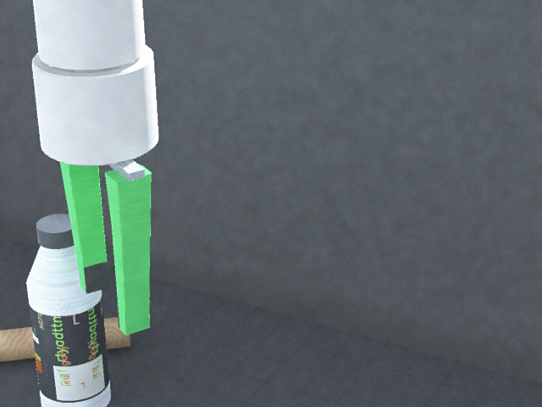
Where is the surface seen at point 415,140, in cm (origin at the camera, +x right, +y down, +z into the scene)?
(11.5, -5.0, 101.3)

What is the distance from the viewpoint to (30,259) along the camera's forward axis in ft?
3.85

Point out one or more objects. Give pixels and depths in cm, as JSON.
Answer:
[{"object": "bottle", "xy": [66, 323], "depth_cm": 91.2}]

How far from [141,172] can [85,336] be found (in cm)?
21.0

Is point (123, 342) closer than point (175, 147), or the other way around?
point (123, 342)

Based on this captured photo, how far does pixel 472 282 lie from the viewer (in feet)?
3.41

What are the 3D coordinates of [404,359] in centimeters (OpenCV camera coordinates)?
(10.6, 12.4, 101.3)

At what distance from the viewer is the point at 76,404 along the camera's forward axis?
94.3cm

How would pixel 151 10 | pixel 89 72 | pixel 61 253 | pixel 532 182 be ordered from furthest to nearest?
1. pixel 151 10
2. pixel 532 182
3. pixel 61 253
4. pixel 89 72

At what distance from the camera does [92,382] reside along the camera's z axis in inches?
37.10

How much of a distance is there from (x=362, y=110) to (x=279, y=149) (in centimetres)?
9.3

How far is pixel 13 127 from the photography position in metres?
1.23

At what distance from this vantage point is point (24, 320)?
1077mm

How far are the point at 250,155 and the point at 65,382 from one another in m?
0.27

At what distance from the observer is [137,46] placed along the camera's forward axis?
75.3 cm

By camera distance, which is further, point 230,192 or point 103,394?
point 230,192

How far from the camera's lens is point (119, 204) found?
30.05 inches

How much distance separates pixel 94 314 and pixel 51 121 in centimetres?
20.9
